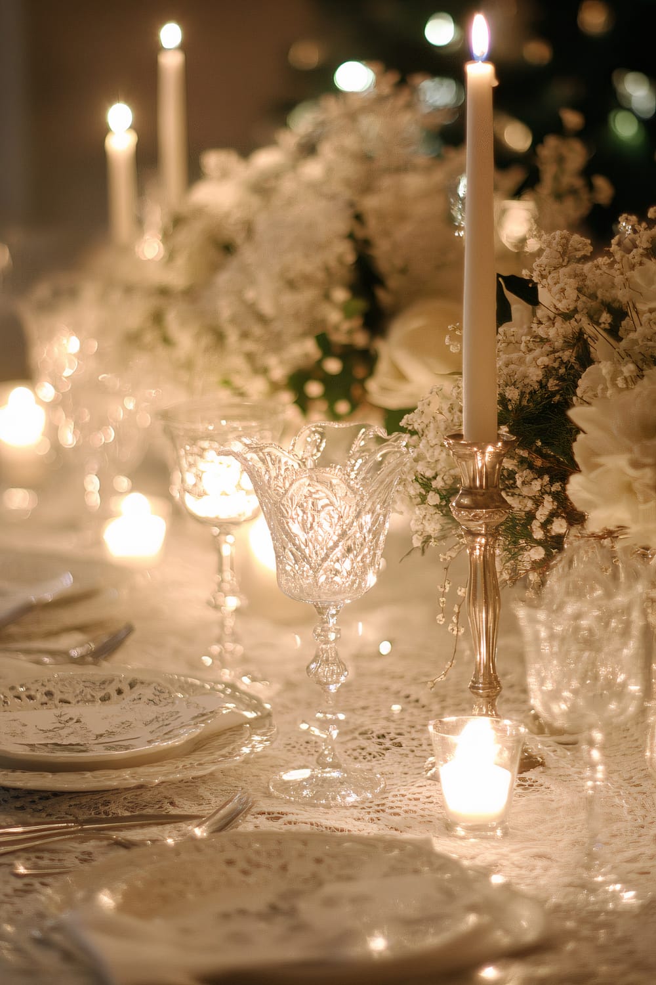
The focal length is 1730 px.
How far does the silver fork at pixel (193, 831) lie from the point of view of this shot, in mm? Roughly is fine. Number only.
780
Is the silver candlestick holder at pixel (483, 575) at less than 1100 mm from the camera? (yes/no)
Yes
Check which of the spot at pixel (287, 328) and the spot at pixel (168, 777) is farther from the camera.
spot at pixel (287, 328)
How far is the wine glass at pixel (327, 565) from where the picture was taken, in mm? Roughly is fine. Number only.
874
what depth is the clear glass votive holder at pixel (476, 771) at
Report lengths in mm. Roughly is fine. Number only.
794
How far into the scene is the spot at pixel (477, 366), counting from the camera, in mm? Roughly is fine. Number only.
823
